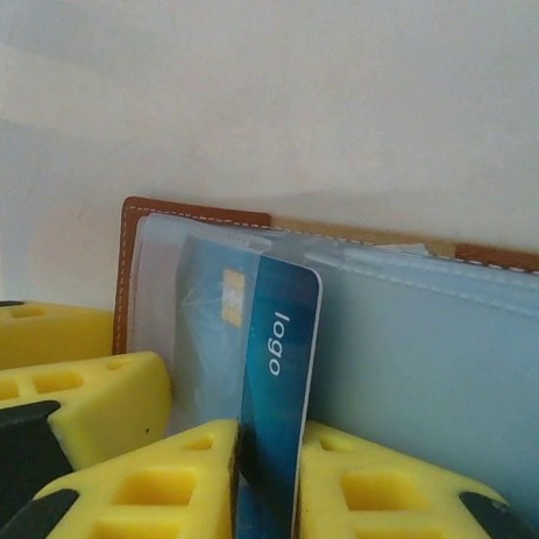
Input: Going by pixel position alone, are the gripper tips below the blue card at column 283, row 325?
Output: Yes
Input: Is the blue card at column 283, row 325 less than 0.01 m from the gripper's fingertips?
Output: No
